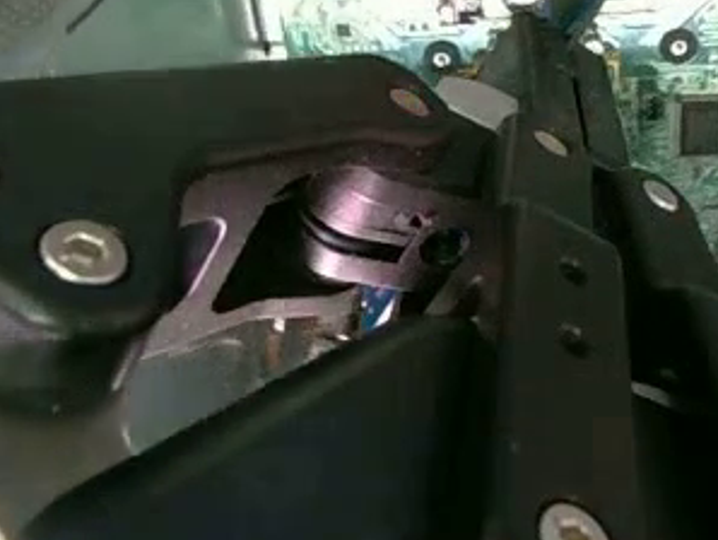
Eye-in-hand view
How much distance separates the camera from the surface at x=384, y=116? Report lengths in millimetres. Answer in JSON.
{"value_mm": 111}

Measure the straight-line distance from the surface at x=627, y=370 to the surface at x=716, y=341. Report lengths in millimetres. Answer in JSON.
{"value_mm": 16}

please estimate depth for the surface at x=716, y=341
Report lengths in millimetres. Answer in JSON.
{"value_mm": 95}

